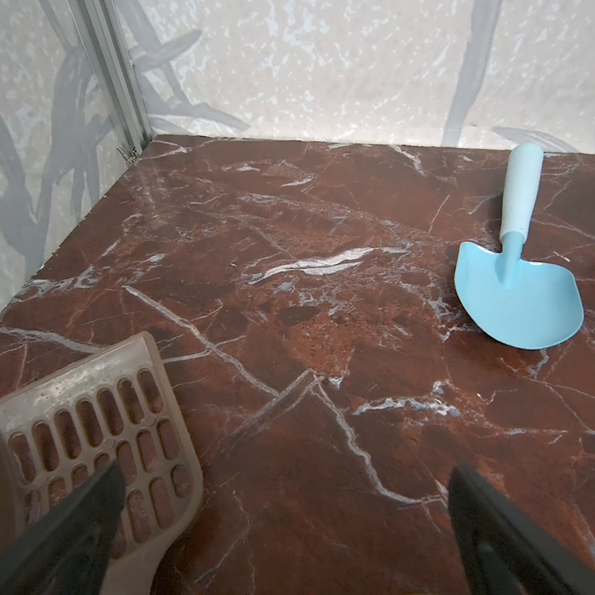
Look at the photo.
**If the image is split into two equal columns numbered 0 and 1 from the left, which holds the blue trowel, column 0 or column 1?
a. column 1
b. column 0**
a

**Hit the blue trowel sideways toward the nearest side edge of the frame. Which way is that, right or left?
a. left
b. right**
b

